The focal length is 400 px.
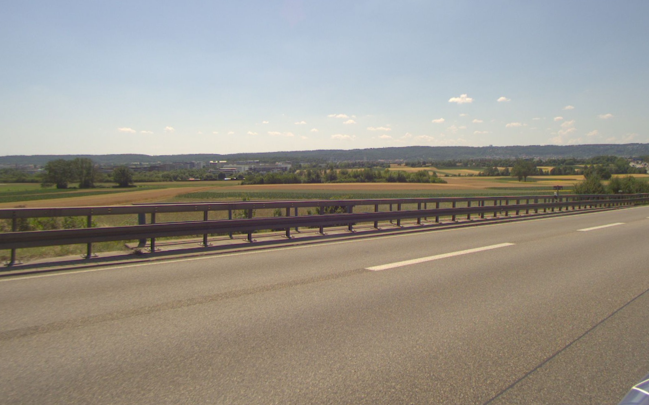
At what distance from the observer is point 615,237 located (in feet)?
42.2

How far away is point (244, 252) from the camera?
389 inches

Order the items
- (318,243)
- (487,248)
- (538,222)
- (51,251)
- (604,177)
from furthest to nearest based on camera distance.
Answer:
(604,177), (538,222), (318,243), (487,248), (51,251)

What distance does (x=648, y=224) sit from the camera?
1744cm

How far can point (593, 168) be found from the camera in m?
44.9

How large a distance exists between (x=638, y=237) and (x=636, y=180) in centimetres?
5656

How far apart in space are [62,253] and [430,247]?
869 cm

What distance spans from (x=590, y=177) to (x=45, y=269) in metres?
51.2

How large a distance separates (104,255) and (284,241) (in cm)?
448

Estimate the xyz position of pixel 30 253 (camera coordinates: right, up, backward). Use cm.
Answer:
(-618, -103, -849)

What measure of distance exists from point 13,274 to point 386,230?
10.5 metres

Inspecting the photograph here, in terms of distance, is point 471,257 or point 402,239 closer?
point 471,257

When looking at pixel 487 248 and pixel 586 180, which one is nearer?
pixel 487 248

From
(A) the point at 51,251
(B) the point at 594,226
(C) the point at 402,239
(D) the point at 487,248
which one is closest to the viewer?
(A) the point at 51,251

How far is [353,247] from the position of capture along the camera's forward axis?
10643 millimetres

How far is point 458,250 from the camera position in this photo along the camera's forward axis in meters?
10.2

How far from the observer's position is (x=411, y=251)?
32.9 feet

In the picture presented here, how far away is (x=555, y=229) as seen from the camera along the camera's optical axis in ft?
50.2

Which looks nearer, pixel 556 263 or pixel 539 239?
pixel 556 263

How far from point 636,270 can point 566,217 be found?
1536 cm

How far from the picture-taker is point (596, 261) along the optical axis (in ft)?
28.6

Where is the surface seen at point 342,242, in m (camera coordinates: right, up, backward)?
(0.52, -1.11, -11.68)

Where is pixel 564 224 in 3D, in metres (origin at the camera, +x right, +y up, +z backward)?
(10.53, -0.90, -17.88)
